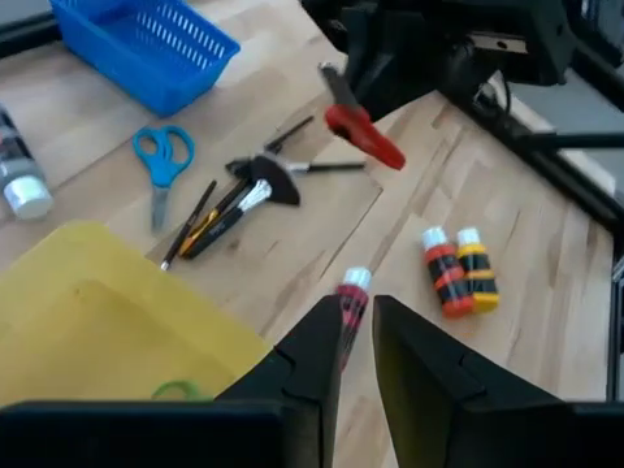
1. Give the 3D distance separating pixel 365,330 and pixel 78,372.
9.5 inches
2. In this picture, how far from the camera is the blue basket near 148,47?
18.6 inches
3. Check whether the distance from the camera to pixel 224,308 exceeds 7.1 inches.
Yes
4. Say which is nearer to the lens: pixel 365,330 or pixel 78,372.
Pixel 78,372
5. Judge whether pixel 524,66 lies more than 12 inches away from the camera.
No
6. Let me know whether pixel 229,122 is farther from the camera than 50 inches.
No
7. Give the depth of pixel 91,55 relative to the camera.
16.2 inches
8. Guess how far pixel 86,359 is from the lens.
11.7 inches
